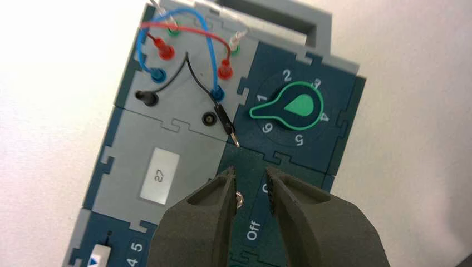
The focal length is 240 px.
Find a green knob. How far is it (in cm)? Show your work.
Position in the image: (295, 106)
Opposite edges: (282, 123), (294, 81)
Span in pixels = sqrt((294 - 282)^2 + (123 - 81)^2) = 44 px
Physical span: about 3.7 cm
Depth = focal length * physical span / span in pixels = 240 * 3.7 / 44 = 20.2 cm
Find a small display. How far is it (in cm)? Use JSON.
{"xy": [160, 176], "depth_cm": 22.4}
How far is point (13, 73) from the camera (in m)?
0.30
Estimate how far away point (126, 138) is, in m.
0.22
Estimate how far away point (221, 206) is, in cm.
8.7
